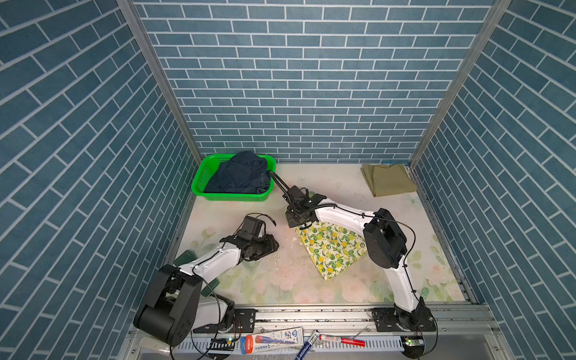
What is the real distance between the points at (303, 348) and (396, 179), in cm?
86.3
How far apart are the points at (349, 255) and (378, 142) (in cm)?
62.0
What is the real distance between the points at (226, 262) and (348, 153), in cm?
88.8
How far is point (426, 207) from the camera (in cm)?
112.4
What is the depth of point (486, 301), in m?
0.79
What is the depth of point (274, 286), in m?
0.83
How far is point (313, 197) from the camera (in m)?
0.72
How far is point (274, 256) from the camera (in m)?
0.90
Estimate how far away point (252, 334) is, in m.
0.72
